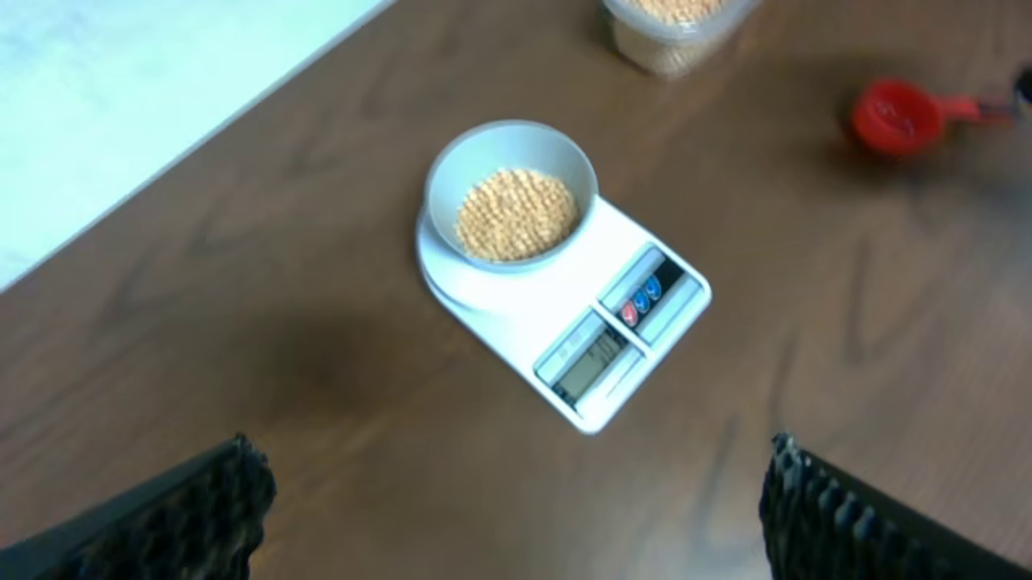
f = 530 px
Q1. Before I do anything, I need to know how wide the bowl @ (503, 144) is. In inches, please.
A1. About 4.6 inches

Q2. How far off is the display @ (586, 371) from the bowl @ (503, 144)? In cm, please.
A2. About 18.5 centimeters

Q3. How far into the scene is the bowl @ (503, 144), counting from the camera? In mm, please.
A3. About 406 millimeters

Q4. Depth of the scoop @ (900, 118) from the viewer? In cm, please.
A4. About 45.5 centimeters

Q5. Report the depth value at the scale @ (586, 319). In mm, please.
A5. About 399 millimeters

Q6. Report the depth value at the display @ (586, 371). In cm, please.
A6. About 38.6 centimeters

